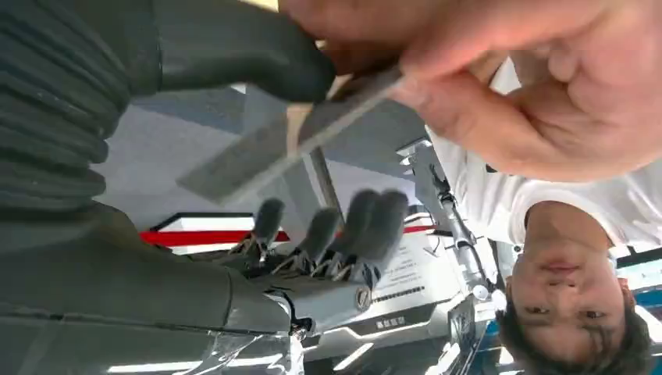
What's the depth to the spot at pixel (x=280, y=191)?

4.2 ft

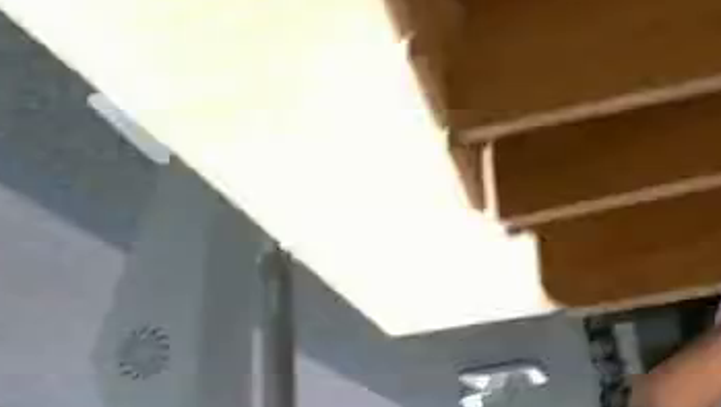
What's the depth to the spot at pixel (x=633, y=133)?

0.7 ft

